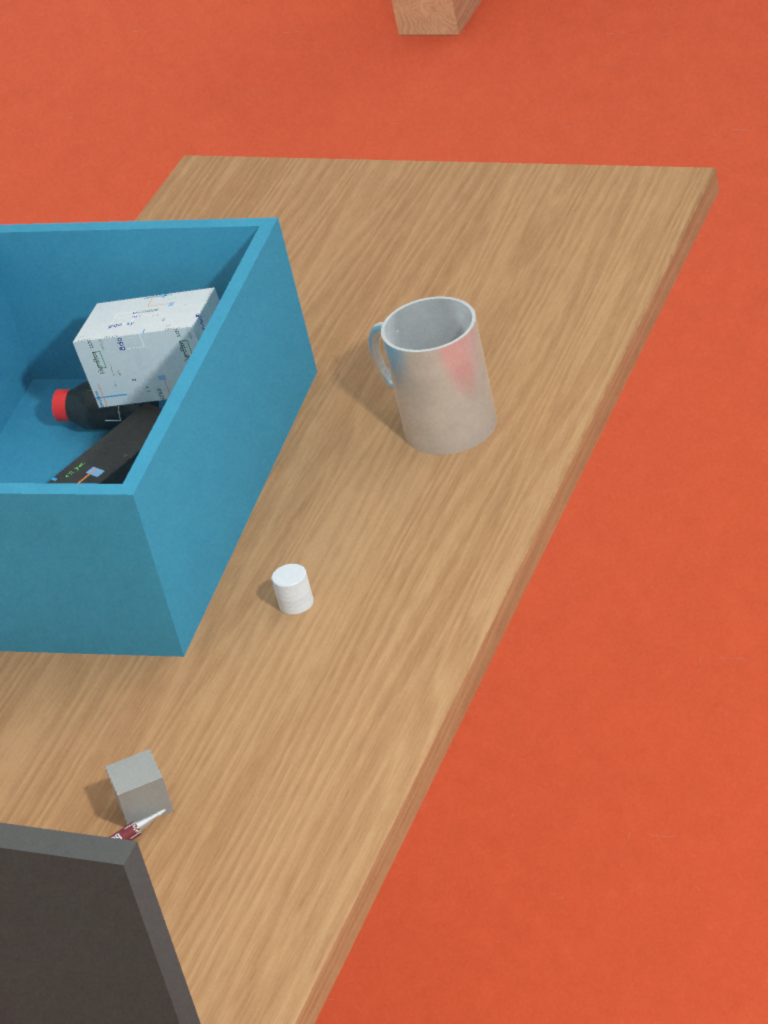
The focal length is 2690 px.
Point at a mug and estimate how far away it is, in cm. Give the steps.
Location: (436, 374)
Edge pixels: (416, 301), (447, 453)
Span in the image = √((447 − 416)² + (453 − 301)²) = 155 px
Real span ≈ 13.7 cm
Depth = focal length × real span / span in the image = 2690 × 13.7 / 155 = 237.8 cm
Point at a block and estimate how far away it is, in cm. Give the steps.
Location: (139, 787)
Edge pixels: (127, 758), (149, 814)
Span in the image = √((149 − 127)² + (814 − 758)²) = 60 px
Real span ≈ 4.6 cm
Depth = focal length × real span / span in the image = 2690 × 4.6 / 60 = 206.2 cm
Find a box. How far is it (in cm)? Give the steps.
Location: (142, 344)
Edge pixels: (143, 297), (157, 400)
Span in the image = √((157 − 143)² + (400 − 297)²) = 104 px
Real span ≈ 9.5 cm
Depth = focal length × real span / span in the image = 2690 × 9.5 / 104 = 245.7 cm
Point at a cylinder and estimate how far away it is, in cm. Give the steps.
Location: (292, 589)
Edge pixels: (286, 565), (299, 613)
Span in the image = √((299 − 286)² + (613 − 565)²) = 50 px
Real span ≈ 4.1 cm
Depth = focal length × real span / span in the image = 2690 × 4.1 / 50 = 220.6 cm
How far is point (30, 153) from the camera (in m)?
4.56
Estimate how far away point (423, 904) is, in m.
2.98
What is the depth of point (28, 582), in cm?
220.2
